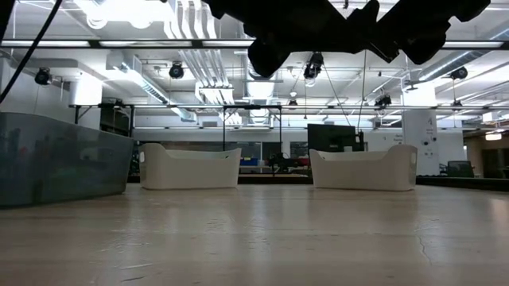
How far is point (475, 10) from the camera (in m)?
0.255
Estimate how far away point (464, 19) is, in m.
0.264
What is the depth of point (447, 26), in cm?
25.2
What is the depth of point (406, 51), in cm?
33.3
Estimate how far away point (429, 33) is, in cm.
25.7
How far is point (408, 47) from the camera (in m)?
0.332
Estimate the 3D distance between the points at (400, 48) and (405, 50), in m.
0.008
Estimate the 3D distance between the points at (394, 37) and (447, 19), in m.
0.069
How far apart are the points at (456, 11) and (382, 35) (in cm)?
6.2
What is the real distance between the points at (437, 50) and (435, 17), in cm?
8.3
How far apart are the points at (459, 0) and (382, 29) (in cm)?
6.1
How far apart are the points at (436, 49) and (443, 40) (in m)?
0.013
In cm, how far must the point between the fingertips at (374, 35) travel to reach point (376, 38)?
0.4
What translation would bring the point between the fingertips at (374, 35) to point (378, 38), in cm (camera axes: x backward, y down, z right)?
0.0, 0.3, 0.4
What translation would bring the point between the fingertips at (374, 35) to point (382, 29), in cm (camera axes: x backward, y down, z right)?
0.7, -0.2, 0.4
